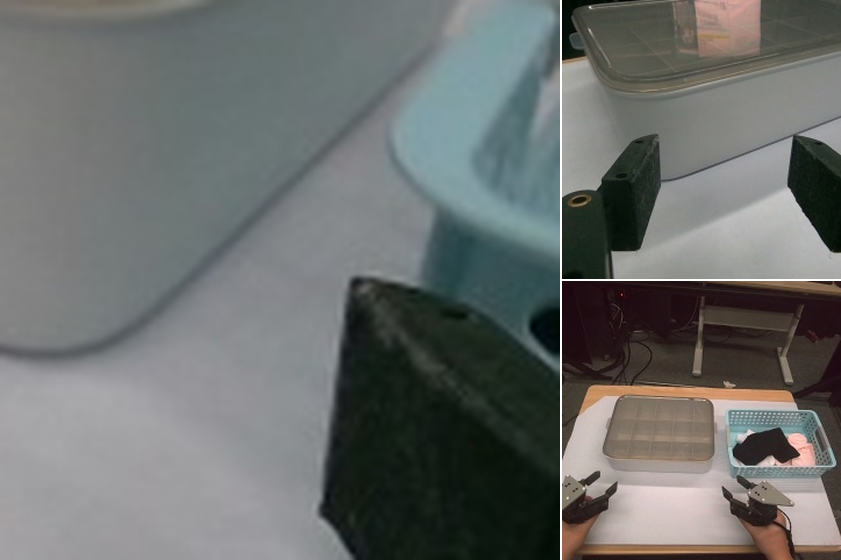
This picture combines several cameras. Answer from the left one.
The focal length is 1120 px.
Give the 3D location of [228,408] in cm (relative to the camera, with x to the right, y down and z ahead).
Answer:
(-1.0, 2.5, 22.0)

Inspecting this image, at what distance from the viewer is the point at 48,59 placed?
6.80 inches

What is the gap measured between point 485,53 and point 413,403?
87mm

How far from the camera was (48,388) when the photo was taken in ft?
0.703

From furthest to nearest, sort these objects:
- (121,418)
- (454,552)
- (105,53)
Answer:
(121,418) → (105,53) → (454,552)

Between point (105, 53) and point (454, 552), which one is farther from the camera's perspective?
point (105, 53)

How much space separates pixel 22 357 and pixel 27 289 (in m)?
0.020

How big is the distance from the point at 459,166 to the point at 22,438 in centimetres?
10.1

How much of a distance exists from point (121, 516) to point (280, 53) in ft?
0.314

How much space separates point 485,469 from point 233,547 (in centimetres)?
11.6

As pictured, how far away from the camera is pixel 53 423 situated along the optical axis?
20.7cm

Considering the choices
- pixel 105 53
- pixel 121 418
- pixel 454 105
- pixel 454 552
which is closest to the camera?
pixel 454 552

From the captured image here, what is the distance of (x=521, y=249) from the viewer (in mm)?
133

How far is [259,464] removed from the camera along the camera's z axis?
0.687ft

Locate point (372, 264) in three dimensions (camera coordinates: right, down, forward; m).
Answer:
(0.019, -0.003, 0.267)

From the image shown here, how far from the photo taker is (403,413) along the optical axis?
94mm

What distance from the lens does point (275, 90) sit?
237 millimetres

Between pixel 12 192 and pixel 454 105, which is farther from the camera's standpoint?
pixel 12 192

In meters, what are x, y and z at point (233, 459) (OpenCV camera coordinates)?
(-0.009, 0.033, 0.210)

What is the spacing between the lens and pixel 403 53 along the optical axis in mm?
319

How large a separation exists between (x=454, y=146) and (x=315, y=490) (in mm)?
85

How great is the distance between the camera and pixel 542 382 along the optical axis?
89mm
